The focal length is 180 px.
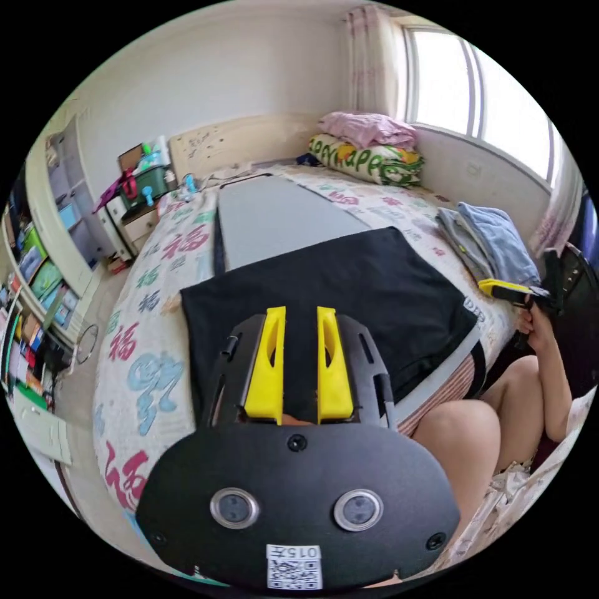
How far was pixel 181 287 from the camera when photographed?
0.421 m

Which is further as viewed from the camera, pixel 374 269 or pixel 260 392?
pixel 374 269

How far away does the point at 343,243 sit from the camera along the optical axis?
441mm

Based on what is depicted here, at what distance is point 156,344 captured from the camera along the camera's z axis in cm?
31.8

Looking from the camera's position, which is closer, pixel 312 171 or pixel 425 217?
pixel 425 217

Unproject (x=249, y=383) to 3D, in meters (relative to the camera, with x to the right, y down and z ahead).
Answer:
(-0.022, 0.034, 0.070)

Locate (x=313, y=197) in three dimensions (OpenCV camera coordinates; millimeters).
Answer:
(57, -508, 739)

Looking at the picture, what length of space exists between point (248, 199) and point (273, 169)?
91.3cm

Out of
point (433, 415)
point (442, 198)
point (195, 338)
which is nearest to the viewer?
point (433, 415)

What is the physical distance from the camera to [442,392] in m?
0.234

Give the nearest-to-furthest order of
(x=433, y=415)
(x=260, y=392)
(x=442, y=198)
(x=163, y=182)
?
(x=260, y=392), (x=433, y=415), (x=442, y=198), (x=163, y=182)

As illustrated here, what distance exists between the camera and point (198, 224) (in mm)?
692

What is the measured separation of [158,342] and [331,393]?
1.418ft

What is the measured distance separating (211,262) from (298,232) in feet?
0.936

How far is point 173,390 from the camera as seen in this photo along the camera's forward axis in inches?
10.10

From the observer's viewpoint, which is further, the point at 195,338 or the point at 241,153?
the point at 241,153

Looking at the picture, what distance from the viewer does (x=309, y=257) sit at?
41.5 centimetres

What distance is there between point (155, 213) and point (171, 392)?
5.569 feet

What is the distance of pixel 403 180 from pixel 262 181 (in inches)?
42.42

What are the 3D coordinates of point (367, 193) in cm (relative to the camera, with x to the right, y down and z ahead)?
(37.6, -63.5, 84.5)

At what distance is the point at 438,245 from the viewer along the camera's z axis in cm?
51.2

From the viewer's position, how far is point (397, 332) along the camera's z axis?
287 mm

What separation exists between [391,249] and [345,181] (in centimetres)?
91.7
